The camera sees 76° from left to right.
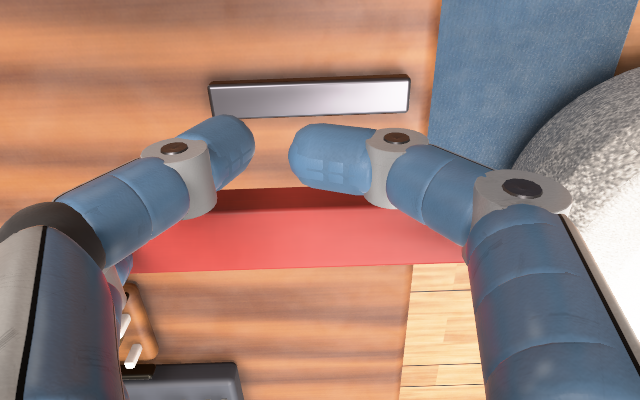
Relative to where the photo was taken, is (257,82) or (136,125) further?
(136,125)

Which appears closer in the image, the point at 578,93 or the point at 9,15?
the point at 9,15

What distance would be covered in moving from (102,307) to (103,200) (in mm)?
28

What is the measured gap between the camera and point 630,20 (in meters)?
0.946

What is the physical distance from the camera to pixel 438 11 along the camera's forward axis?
253 millimetres

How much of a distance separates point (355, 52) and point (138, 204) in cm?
20.7

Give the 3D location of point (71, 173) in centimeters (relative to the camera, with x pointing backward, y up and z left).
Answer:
(-30.3, 1.9, 18.3)

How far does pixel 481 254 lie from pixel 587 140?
3.236ft

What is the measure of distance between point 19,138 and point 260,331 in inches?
9.86

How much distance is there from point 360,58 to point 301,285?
0.198m

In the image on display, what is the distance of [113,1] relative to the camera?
244mm

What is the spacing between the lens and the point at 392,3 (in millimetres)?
247

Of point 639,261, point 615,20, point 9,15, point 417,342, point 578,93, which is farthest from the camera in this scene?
point 417,342

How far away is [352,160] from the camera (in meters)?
0.104

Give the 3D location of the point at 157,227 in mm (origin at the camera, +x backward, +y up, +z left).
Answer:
(-93, -6, 37)

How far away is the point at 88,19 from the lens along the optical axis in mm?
249

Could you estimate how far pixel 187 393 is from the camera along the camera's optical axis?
39.8 cm

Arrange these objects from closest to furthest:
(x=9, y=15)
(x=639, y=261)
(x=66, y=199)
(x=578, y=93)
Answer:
(x=66, y=199)
(x=9, y=15)
(x=639, y=261)
(x=578, y=93)

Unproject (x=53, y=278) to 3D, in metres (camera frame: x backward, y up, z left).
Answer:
(-0.061, -0.012, 0.040)

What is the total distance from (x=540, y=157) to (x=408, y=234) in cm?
99.4

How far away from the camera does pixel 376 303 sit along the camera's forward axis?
375mm

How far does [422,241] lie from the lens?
13.6 cm

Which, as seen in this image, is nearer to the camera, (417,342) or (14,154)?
(14,154)
